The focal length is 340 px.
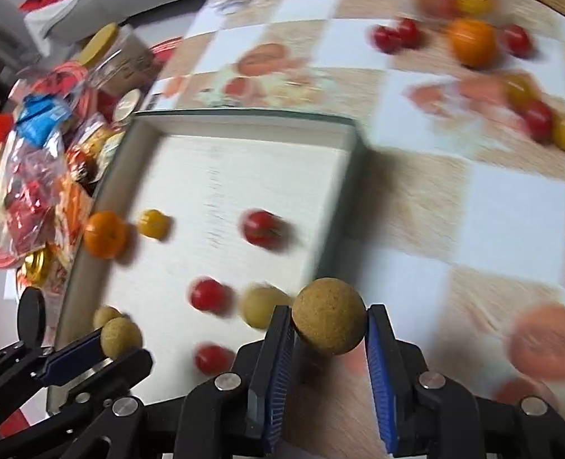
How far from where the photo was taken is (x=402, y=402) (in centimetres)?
6.5

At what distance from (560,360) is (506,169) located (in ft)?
0.374

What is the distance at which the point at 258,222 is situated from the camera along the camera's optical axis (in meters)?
0.199

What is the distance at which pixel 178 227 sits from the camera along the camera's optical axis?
0.252m

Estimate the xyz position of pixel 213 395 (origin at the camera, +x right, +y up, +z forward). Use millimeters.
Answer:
(-17, -38, 71)

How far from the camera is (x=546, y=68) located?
167 millimetres

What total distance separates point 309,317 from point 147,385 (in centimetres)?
18.3

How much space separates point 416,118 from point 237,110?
0.388ft

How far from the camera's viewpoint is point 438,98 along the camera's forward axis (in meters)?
0.198

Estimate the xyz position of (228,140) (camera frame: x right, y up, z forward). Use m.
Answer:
(-0.043, 0.069, 0.259)

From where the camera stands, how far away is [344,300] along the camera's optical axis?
10.9cm

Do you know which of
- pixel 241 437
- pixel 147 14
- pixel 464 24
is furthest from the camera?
pixel 147 14

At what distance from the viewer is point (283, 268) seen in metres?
0.205

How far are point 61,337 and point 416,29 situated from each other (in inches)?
14.89

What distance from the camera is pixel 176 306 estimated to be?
231 millimetres

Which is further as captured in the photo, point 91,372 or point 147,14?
point 147,14

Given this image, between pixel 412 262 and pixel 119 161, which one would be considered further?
pixel 119 161

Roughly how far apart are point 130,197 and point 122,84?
440 mm

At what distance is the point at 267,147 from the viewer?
239 millimetres

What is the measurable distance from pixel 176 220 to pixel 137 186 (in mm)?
70

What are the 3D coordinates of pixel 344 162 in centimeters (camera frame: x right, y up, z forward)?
(3.2, 3.5, 17.4)

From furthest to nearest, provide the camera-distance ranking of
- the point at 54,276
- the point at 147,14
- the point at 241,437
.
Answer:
1. the point at 147,14
2. the point at 54,276
3. the point at 241,437

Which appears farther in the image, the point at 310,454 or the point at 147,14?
the point at 147,14
